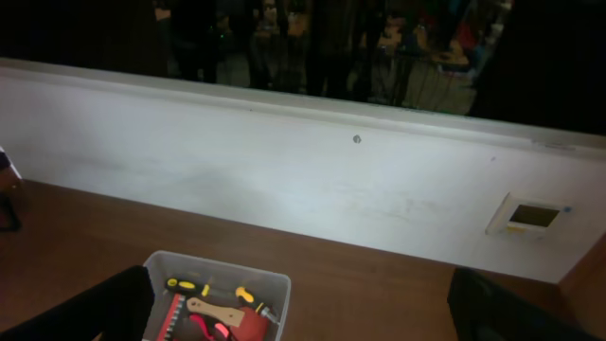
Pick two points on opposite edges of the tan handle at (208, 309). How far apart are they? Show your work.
True span ≈ 12.5 cm
Edge pixels: (187, 304), (242, 319)
Span in pixels = √((242 − 187)² + (319 − 304)²) = 57 px
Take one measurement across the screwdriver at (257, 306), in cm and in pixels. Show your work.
True span ≈ 11.9 cm
Edge pixels: (236, 289), (279, 323)
Span in pixels = √((279 − 236)² + (323 − 289)²) = 55 px
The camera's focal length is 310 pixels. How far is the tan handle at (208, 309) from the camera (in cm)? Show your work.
Distance from the camera = focal length × true span / span in pixels = 310 × 12.5 / 57 = 68.0 cm
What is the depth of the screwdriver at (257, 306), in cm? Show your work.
Distance from the camera = focal length × true span / span in pixels = 310 × 11.9 / 55 = 67.1 cm
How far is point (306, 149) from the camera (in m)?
0.707
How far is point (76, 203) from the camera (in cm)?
91.9
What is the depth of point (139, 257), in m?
0.778
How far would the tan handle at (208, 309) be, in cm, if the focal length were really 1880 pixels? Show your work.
Distance from the camera = focal length × true span / span in pixels = 1880 × 12.5 / 57 = 412.3 cm
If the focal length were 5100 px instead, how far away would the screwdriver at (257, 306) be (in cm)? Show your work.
Distance from the camera = focal length × true span / span in pixels = 5100 × 11.9 / 55 = 1103.5 cm
